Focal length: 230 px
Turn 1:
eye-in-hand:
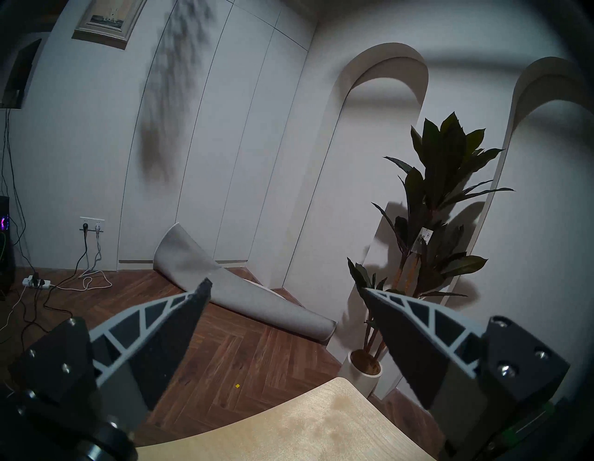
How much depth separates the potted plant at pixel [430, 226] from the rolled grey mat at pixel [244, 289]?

67.1 cm

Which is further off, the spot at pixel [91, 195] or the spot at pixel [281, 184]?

the spot at pixel [281, 184]

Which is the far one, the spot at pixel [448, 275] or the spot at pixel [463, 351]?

the spot at pixel [448, 275]

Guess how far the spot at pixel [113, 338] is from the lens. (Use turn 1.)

6.3 cm

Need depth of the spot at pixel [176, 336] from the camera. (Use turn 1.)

8.6 cm

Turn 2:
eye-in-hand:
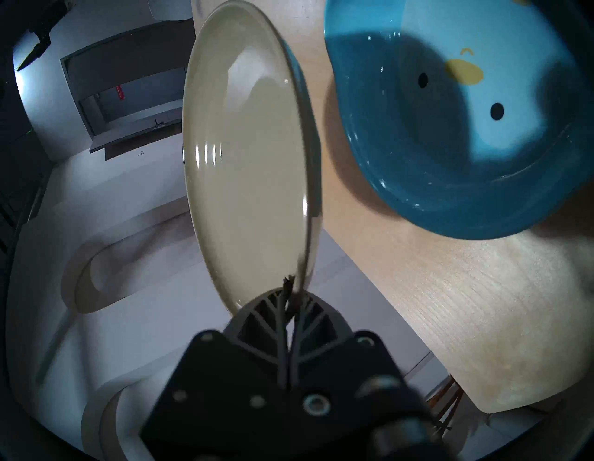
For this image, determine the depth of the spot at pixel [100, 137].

300.4 cm

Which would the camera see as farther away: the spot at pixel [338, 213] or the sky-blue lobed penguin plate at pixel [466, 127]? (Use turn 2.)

the spot at pixel [338, 213]

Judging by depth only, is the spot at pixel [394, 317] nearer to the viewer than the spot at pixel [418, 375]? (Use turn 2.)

nope

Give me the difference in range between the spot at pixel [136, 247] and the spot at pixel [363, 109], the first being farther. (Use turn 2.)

169.6 cm

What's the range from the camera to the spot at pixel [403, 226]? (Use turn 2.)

27.5 cm

